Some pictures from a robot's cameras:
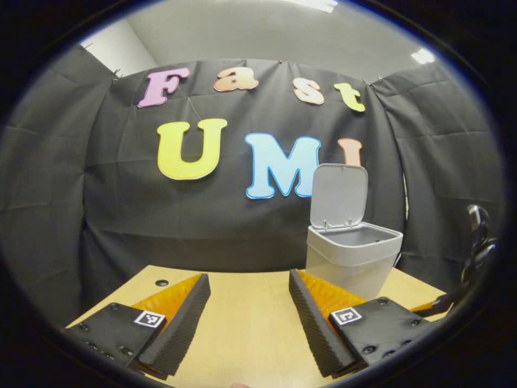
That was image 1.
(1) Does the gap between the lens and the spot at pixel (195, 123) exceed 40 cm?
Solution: yes
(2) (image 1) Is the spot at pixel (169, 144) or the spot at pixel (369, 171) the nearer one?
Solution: the spot at pixel (169, 144)
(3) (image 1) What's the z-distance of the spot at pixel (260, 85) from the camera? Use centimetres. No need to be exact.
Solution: 81 cm
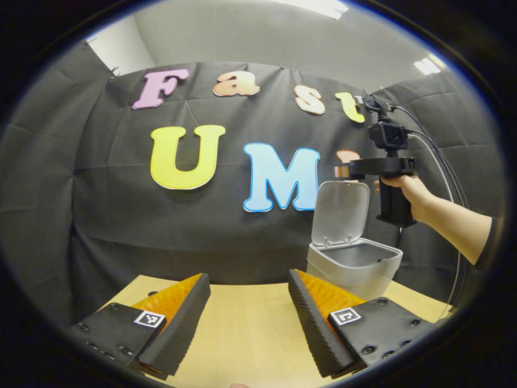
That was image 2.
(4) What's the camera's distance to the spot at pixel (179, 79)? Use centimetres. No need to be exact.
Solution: 72 cm
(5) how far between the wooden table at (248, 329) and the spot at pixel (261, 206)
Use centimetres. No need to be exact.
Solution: 55 cm
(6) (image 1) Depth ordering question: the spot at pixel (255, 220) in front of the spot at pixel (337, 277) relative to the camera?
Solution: no
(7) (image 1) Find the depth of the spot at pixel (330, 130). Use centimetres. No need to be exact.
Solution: 85 cm
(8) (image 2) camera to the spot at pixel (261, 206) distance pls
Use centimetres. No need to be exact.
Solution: 74 cm
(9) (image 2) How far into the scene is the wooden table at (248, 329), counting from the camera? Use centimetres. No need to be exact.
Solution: 37 cm
